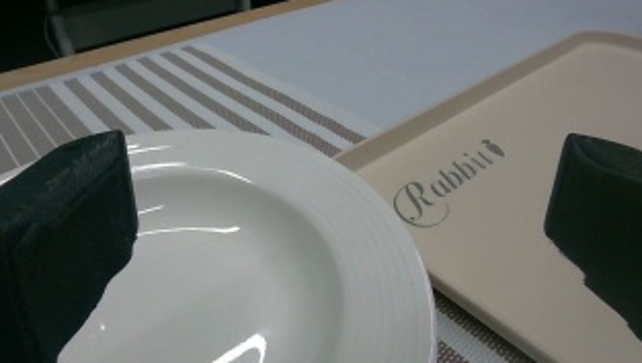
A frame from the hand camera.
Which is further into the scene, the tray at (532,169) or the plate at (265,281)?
the tray
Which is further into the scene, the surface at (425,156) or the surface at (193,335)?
the surface at (425,156)
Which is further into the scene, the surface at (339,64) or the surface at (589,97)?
the surface at (339,64)
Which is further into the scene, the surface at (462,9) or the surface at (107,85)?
the surface at (462,9)
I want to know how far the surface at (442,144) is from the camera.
293 mm
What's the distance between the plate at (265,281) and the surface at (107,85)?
264 mm
